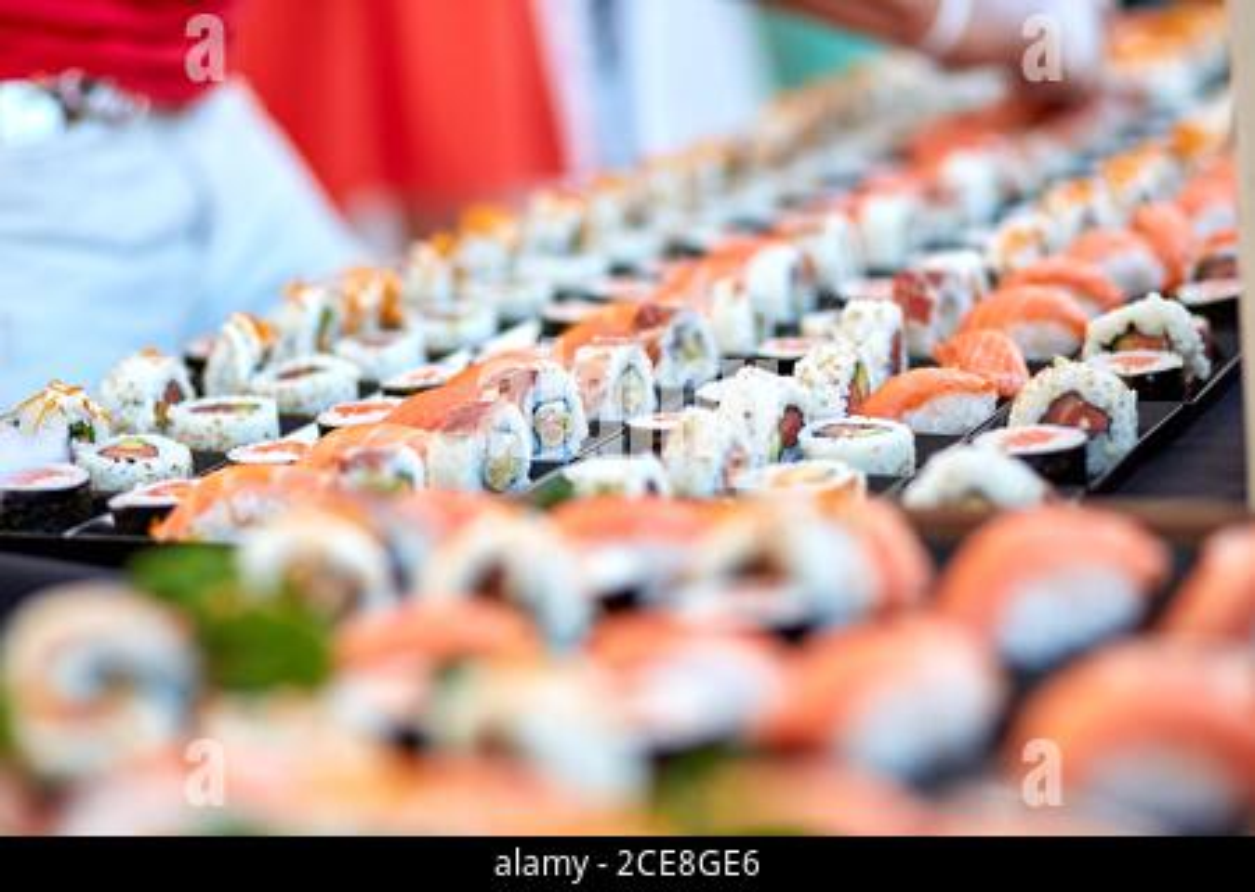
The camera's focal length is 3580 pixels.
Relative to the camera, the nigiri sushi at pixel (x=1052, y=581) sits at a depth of eighty centimetres.
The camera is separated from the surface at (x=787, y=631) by eighty centimetres.
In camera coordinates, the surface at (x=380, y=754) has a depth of seventy-six centimetres.
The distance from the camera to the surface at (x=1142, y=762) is seventy-five centimetres.
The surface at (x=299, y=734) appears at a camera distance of seventy-five centimetres.
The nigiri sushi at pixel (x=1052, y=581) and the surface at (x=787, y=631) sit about six centimetres from each other.
